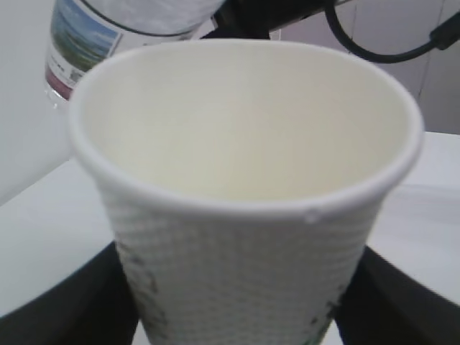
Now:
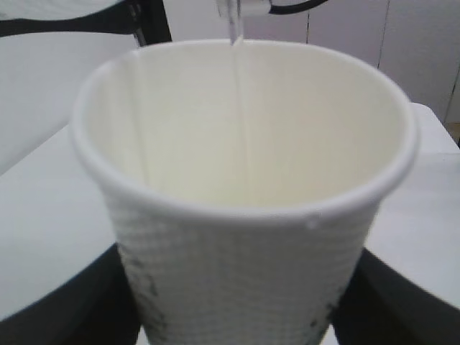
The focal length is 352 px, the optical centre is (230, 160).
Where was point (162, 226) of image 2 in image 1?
moved
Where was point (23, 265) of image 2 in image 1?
[67, 258]
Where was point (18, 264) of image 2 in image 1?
[63, 257]
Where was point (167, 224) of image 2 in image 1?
moved
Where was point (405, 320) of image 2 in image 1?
on the gripper
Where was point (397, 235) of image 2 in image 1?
[442, 271]
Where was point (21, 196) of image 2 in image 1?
[68, 192]
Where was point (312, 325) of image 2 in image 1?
on the gripper
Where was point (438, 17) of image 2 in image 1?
out of view
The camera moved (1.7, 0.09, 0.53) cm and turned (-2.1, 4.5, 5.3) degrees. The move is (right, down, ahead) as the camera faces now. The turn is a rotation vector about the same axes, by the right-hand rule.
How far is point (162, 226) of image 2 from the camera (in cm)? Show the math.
Same point in image 1: it moved, so can't triangulate
Depth by eye ≈ 6.0 cm
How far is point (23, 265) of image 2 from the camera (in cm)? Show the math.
Same point in image 1: (67, 258)
Lens distortion: small
With the camera's turn undone = (67, 258) rotated by (2.1, -4.5, -5.3) degrees = (44, 264)
Disparity in x = 44 - 23 = 21 px
Pixels from centre = 44 - 230 = -186 px
Depth = (focal length × move right - pixels from centre × move ahead) / disparity = (352 × 1.7 - (-186) × 0.53) / 21 = (598.4 - (-98.58)) / 21 = 696.98 / 21 = 33.2 cm
